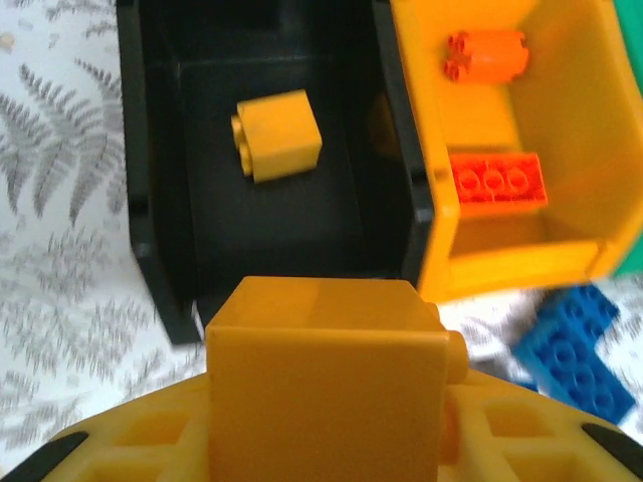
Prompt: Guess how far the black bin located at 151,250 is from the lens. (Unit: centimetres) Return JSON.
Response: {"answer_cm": 14.5}

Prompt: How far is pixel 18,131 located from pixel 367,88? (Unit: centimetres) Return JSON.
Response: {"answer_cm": 19.8}

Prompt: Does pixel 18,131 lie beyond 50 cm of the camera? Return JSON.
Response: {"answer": false}

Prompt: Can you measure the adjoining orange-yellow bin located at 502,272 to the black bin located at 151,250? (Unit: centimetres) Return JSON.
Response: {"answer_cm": 16.8}

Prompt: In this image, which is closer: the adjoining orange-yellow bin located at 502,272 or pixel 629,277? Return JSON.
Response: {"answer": "adjoining orange-yellow bin located at 502,272"}

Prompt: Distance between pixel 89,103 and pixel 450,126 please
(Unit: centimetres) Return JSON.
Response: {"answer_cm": 22.4}

